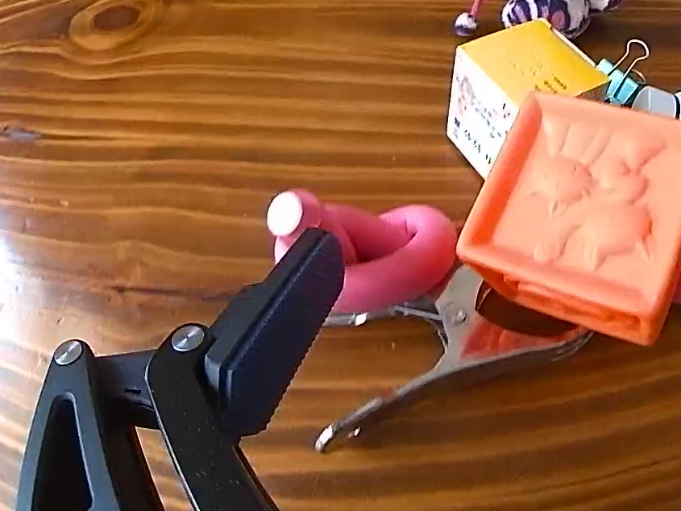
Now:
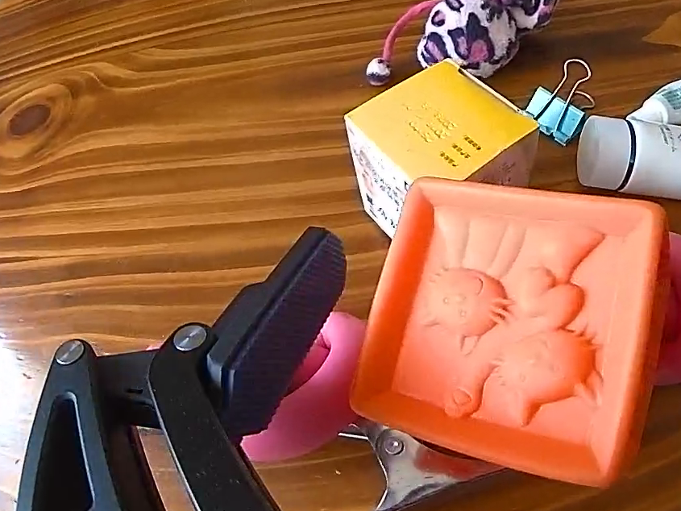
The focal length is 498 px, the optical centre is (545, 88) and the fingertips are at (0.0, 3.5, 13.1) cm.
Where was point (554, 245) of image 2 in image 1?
[631, 146]
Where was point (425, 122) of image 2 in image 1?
[523, 61]
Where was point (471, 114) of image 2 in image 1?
[559, 62]
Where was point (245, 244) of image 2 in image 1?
[333, 148]
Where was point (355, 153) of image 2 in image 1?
[457, 80]
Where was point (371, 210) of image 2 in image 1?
[454, 133]
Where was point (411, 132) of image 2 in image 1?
[511, 67]
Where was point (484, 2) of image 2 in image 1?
out of view
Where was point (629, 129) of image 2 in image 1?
[675, 103]
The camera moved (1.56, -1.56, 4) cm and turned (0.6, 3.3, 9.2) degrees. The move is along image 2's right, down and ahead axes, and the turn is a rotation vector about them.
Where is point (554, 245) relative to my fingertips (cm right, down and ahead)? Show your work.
Same point in image 1: (631, 146)
Lens distortion: small
Corrected for the turn = (631, 146) rotated by (-0.6, -3.3, -9.2) degrees = (610, 139)
Disparity in y = 139 - 245 = -106 px
Pixels from centre = 139 - 88 = 51 px
Depth = (focal length * move down - pixels from centre * move ahead) / disparity = (498 * (-1.56) - 51 * 4) / (-106) = (-776.88 - 204) / (-106) = -980.88 / (-106) = 9.3 cm
Right of the camera = (x - centre x) * depth / focal length = (554 - 545) * 9.3 / 498 = 0.2 cm
Down from the camera = (y - centre y) * depth / focal length = (245 - 88) * 9.3 / 498 = 2.9 cm
From the fingertips = (right, down, depth) - fingertips = (0.2, 2.9, 9.3) - (0.0, 3.5, 13.1) = (0.2, -0.6, -3.8) cm
Between the fingers? maybe
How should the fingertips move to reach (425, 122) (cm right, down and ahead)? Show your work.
Same point in image 1: (523, 61)
Lens distortion: small
Corrected for the turn = (523, 61) rotated by (-0.6, -3.3, -9.2) degrees = (491, 72)
Disparity in x = 491 - 425 = 66 px
Pixels from centre = 491 - 545 = -54 px
Depth = (focal length * move right - pixels from centre * move ahead) / disparity = (498 * 1.56 - (-54) * 4) / 66 = (776.88 - (-216)) / 66 = 992.88 / 66 = 15.0 cm
Right of the camera = (x - centre x) * depth / focal length = (425 - 545) * 15.0 / 498 = -3.6 cm
Down from the camera = (y - centre y) * depth / focal length = (122 - 88) * 15.0 / 498 = 1.0 cm
From the fingertips = (right, down, depth) - fingertips = (-3.6, 1.0, 15.0) - (0.0, 3.5, 13.1) = (-3.6, -2.5, 1.9) cm
Between the fingers? no
